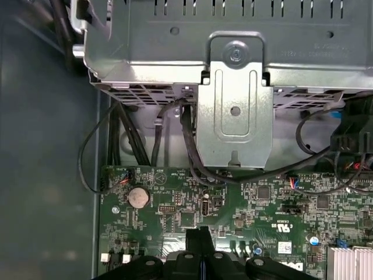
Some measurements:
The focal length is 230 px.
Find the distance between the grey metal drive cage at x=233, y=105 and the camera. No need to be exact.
approximately 0.15 m
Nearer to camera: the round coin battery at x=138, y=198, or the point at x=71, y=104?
the point at x=71, y=104
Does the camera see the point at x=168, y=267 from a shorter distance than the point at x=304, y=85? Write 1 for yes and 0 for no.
1
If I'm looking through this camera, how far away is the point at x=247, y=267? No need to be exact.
approximately 0.10 m
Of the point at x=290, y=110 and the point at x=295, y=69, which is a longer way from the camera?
the point at x=290, y=110
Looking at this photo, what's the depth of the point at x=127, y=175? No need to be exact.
approximately 0.21 m
